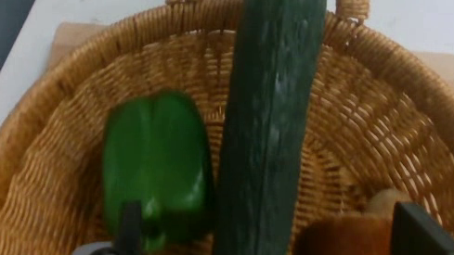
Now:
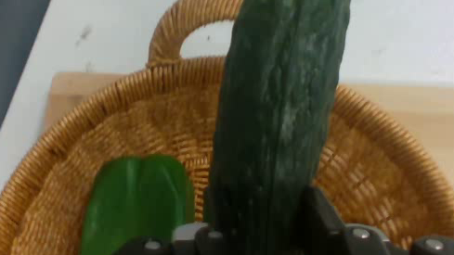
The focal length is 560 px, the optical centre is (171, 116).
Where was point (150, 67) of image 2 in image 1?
[171, 3]
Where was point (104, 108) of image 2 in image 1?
[118, 44]
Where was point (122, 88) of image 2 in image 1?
[139, 23]
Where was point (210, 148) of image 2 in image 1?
[222, 103]
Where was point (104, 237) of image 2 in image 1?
[114, 173]
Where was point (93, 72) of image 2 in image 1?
[99, 26]
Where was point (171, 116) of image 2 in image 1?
[184, 64]
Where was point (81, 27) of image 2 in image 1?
out of view
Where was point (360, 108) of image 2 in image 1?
[390, 53]
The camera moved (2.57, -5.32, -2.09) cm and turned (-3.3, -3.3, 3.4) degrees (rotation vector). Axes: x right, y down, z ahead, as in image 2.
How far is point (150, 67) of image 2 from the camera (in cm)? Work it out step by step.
Same point in image 1: (171, 3)
Lens distortion: small
With the camera's turn undone = (171, 3) rotated by (3.3, 3.3, -3.4) degrees = (196, -32)
Parallax in y = -32 − 67 = -99 px
Pixels from centre = -32 − 116 = -148 px
Depth = (focal length × move down − pixels from centre × move ahead) ÷ parallax = (560 × (-5.32) − (-148) × (-2.09)) ÷ (-99) = (-2979.2 − 309.32) ÷ (-99) = -3288.52 ÷ (-99) = 33.2 cm
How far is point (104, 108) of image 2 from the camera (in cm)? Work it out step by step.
Same point in image 1: (118, 44)
Lens distortion: small
With the camera's turn undone = (118, 44) rotated by (3.3, 3.3, -3.4) degrees = (145, 14)
Parallax in y = 14 − 108 = -94 px
Pixels from centre = 14 − 116 = -102 px
Depth = (focal length × move down − pixels from centre × move ahead) ÷ parallax = (560 × (-5.32) − (-102) × (-2.09)) ÷ (-94) = (-2979.2 − 213.18) ÷ (-94) = -3192.38 ÷ (-94) = 34.0 cm
